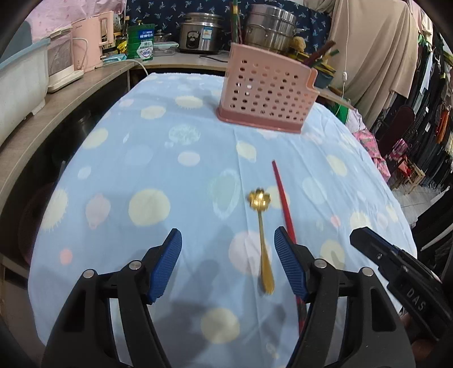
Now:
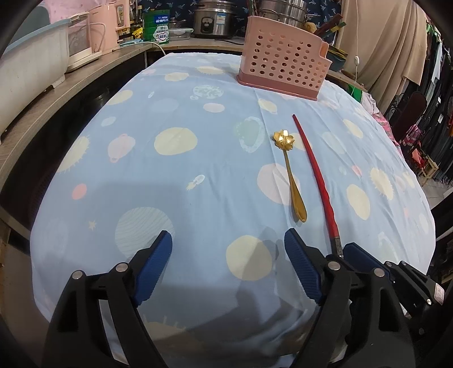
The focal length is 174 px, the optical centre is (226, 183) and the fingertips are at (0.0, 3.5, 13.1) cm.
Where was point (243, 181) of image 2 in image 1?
[214, 254]
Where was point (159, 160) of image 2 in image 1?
[134, 232]
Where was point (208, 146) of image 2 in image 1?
[181, 214]
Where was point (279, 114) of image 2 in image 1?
[257, 162]
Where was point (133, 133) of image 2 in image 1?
[108, 192]
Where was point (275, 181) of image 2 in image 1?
[246, 252]
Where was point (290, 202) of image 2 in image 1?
[259, 272]
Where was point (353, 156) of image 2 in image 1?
[333, 204]
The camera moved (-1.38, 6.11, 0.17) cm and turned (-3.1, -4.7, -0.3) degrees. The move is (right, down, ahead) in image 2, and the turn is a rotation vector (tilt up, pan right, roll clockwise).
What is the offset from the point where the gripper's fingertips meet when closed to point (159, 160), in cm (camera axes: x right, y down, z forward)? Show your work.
Same point in image 1: (134, 232)
Lens distortion: too large to triangulate
Depth by eye ≈ 16.0 cm
Right of the camera ≈ -6.5 cm
Down from the camera ≈ -2.2 cm
From the fingertips = (right, down, depth) - fingertips = (-6.5, -2.2, 16.0) - (0.0, 3.5, 13.1) = (-6.5, -5.7, 2.9) cm
Is that point where the fingertips would close? no
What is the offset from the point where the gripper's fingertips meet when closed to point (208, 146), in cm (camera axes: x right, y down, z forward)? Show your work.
Same point in image 1: (181, 214)
Lens distortion: small
Without the rotation = (181, 214) rotated by (3.1, 4.7, 0.3) degrees = (196, 204)
Disparity in y = 204 - 146 = 58 px
Pixels from centre = 204 - 183 = 21 px
Depth = (focal length * move down - pixels from centre * move ahead) / disparity = (174 * 6.11 - 21 * 0.17) / 58 = (1063.14 - 3.57) / 58 = 1059.57 / 58 = 18.3 cm
Right of the camera = (x - centre x) * depth / focal length = (208 - 226) * 18.3 / 174 = -1.9 cm
Down from the camera = (y - centre y) * depth / focal length = (146 - 183) * 18.3 / 174 = -3.9 cm
From the fingertips = (right, down, depth) - fingertips = (-1.9, -3.9, 18.3) - (0.0, 3.5, 13.1) = (-1.9, -7.4, 5.2) cm
Is that point where the fingertips would close? no
